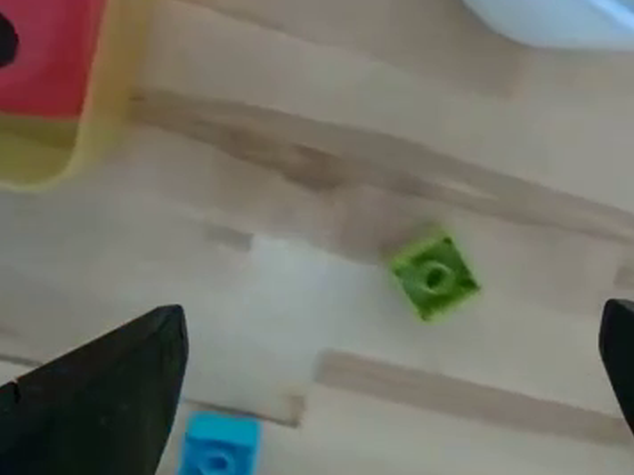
camera depth of the small blue block at (216, 456): 261 mm
true distance the small blue block at (216, 456) to the small green plastic block at (431, 273): 125 mm
the spot at (577, 114) distance from viewpoint: 259 mm
